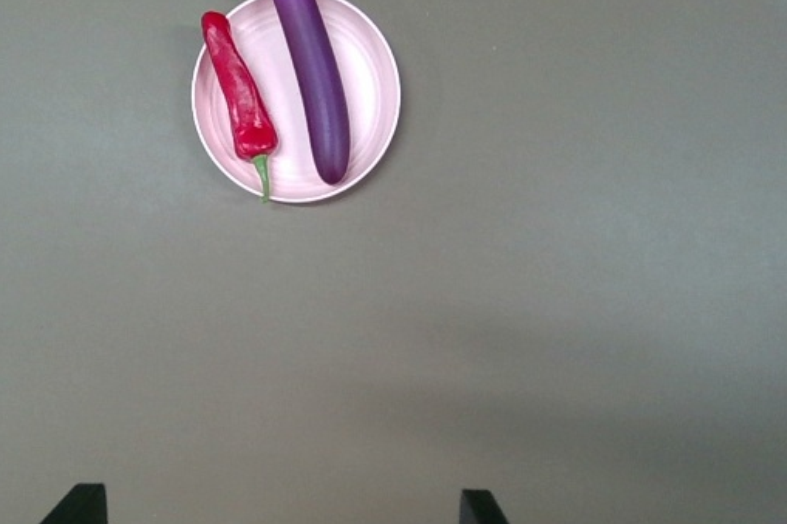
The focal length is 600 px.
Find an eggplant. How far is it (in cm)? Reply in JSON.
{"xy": [314, 65], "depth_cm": 54.2}
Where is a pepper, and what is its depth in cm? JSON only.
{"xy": [257, 139], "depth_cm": 56.2}
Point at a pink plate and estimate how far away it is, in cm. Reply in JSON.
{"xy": [367, 62], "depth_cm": 57.7}
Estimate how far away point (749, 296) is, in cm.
60.4
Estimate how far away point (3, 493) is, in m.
0.644
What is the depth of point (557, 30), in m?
0.582
